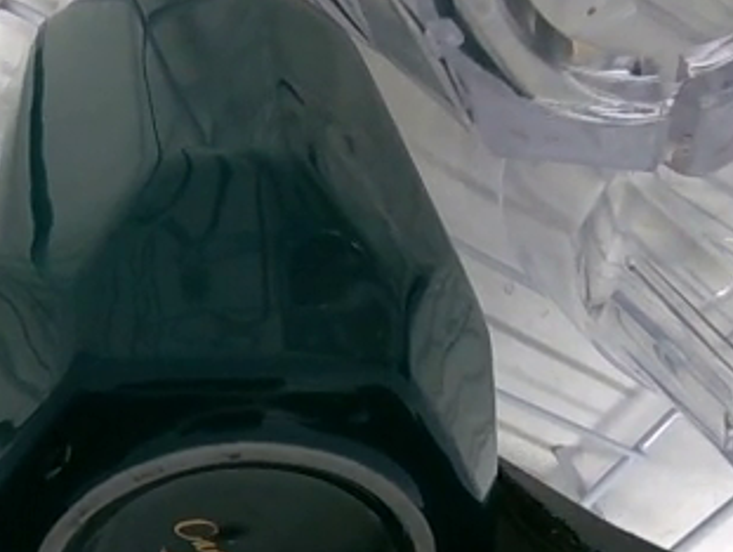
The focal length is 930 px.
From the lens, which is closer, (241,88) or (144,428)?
(144,428)

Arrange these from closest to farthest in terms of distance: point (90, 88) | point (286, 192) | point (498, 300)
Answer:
point (286, 192) → point (90, 88) → point (498, 300)

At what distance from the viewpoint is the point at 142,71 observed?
0.135 m

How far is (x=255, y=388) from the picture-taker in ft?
0.293

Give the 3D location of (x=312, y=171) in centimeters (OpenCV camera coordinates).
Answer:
(-0.7, -1.3, 11.4)

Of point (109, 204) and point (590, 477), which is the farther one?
point (590, 477)

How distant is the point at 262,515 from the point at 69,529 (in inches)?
0.81

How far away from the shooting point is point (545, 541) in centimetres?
10.9

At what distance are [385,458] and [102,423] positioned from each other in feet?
0.095

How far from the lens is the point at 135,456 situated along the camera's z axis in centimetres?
8.8

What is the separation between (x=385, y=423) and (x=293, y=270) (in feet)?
0.063

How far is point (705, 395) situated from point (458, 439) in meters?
0.072

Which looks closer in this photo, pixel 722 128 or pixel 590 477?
pixel 722 128

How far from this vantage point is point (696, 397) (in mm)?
162

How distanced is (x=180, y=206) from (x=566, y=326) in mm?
184

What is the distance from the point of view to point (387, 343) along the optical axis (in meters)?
0.099

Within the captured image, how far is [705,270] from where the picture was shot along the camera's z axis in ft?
0.516

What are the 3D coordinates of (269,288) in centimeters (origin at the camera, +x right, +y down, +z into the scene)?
(-1.0, 0.1, 9.7)

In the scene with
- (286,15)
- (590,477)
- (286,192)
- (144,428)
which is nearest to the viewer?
(144,428)

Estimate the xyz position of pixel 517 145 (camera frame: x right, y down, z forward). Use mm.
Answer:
(17, -15, 111)

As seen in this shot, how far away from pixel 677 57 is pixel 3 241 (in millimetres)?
81

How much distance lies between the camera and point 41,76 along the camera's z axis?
14.6 centimetres

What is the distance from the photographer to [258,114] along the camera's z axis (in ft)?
0.399
